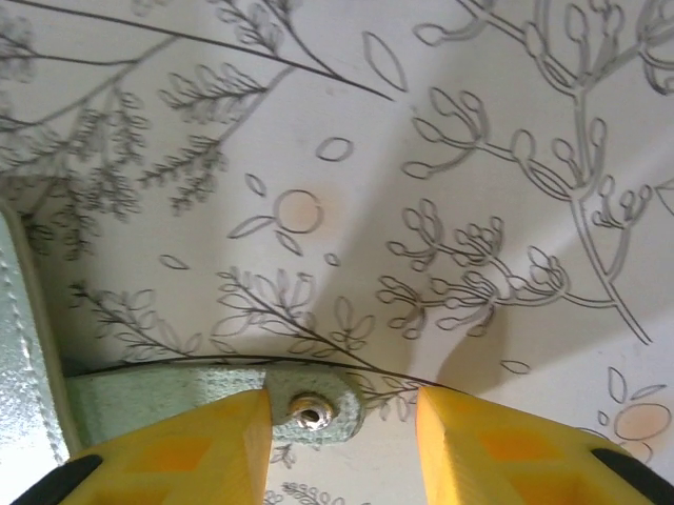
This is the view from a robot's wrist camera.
Under 5 cm from the camera, the spot at (395, 122)? Write 1 for yes and 0 for no.
0
If I'm looking through this camera, how far away is the spot at (655, 293)?
8.5 cm or so.
Check: the spot at (35, 89) nearer than 3.3 cm to camera? Write 1 for yes and 0 for no.
0
Estimate the true distance between the spot at (273, 279) and the spot at (260, 101).
It comes to 3.5 cm.
